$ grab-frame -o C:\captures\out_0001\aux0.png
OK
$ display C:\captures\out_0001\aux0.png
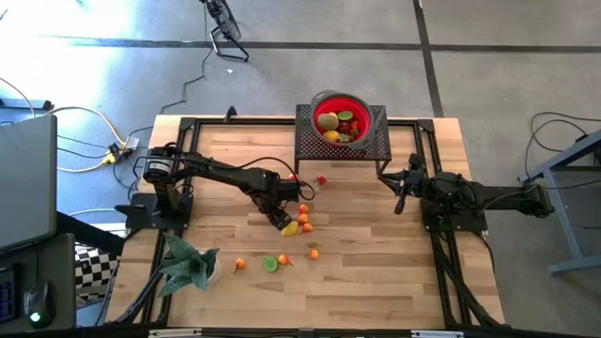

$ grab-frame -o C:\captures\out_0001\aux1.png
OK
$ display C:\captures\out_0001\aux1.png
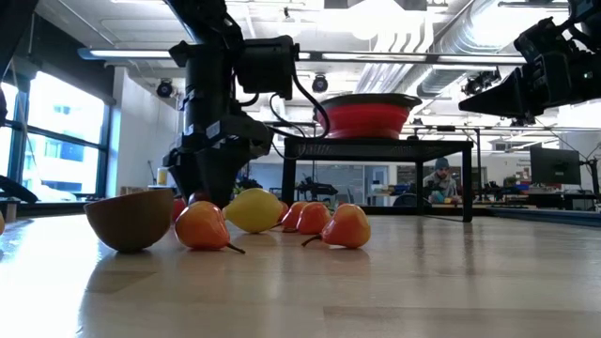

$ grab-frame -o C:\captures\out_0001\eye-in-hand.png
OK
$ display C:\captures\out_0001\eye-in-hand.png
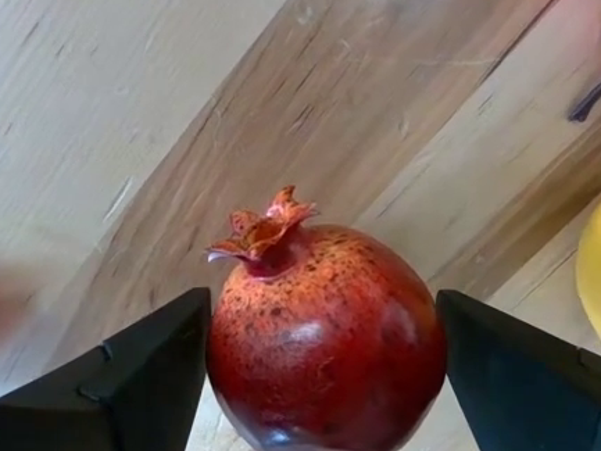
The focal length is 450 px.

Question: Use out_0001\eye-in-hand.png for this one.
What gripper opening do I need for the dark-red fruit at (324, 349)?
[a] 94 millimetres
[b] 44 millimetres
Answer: [b] 44 millimetres

